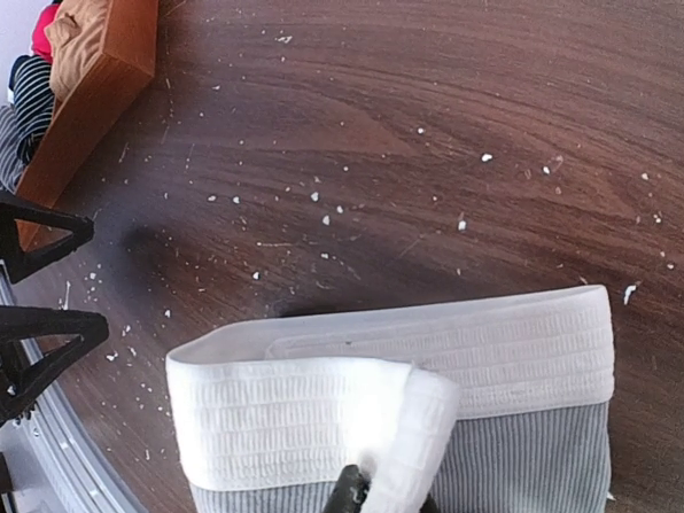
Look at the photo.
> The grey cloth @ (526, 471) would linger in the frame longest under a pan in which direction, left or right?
Right.
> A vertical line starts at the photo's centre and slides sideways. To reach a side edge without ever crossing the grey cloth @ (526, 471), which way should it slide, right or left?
Left.
